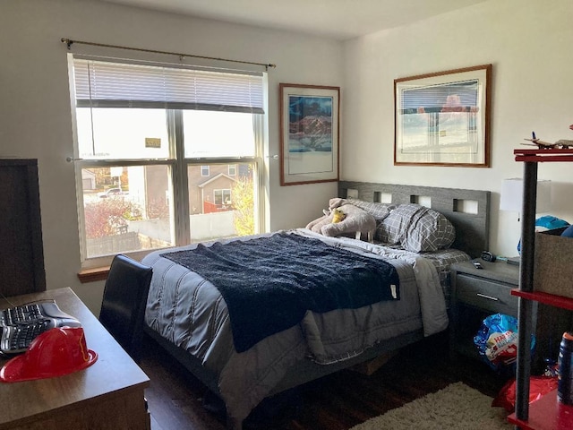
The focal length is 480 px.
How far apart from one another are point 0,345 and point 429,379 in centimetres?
237

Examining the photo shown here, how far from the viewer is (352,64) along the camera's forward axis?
4504 mm

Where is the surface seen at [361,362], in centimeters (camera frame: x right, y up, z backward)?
(45, -89, -290)

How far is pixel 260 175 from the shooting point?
431 centimetres

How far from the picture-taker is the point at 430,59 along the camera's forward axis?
379 centimetres

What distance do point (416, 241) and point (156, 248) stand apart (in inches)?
79.7

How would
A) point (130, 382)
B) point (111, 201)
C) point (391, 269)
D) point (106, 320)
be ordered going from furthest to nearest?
point (111, 201), point (391, 269), point (106, 320), point (130, 382)

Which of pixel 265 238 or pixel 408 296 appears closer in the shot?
pixel 408 296

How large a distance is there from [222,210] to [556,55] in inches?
106

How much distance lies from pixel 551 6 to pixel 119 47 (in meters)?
2.89

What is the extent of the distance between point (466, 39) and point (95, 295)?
3299 millimetres

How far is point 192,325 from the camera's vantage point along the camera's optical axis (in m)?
2.59

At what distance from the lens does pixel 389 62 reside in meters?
4.12

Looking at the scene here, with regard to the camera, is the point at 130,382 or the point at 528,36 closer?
the point at 130,382

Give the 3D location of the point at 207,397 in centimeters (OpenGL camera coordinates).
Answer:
(-45, -104, -272)

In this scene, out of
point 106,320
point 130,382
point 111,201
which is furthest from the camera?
point 111,201

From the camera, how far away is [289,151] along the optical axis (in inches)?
172

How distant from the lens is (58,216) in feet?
10.9

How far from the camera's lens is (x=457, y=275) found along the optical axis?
123 inches

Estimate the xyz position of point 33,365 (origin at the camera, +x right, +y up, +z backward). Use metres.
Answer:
(-0.75, -0.44, -1.42)

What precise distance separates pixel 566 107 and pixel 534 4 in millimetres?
710

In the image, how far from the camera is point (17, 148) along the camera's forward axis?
123 inches

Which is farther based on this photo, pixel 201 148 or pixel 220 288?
pixel 201 148
